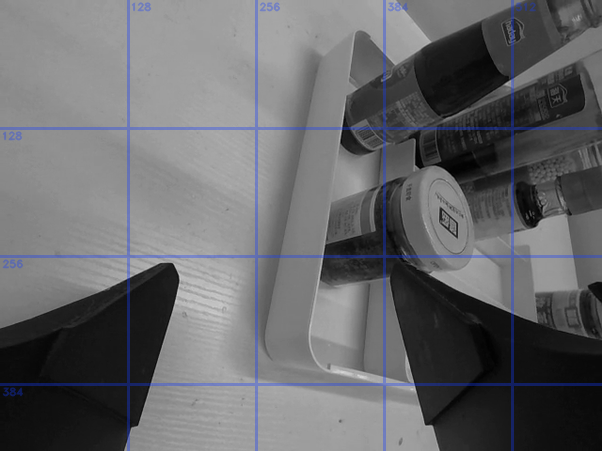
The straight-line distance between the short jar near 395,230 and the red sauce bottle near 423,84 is 12 centimeters.
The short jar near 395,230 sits 20 centimeters from the camera.
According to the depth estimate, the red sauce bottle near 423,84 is 25 centimeters from the camera.
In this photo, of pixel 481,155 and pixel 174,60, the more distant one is pixel 481,155.
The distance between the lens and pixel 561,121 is 26 centimeters.
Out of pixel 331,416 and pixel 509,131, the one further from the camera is pixel 509,131.
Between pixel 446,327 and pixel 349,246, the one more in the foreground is pixel 446,327.
